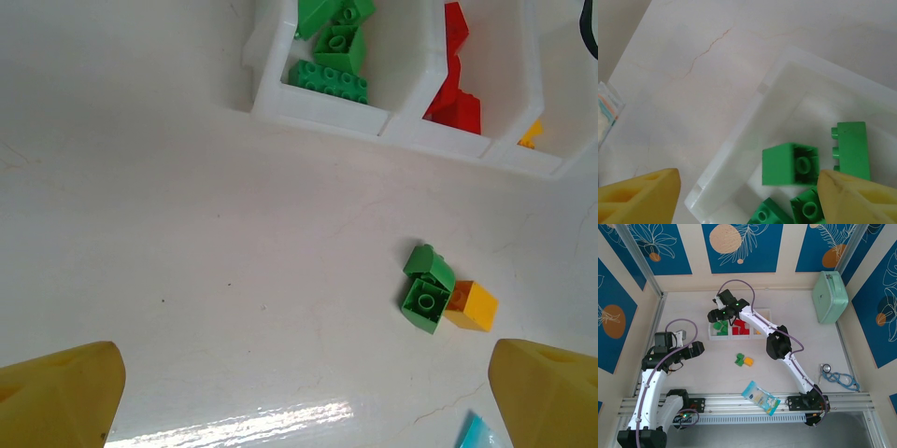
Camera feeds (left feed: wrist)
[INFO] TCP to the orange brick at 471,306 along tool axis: 18.7 cm
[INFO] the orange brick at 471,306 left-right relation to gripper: right
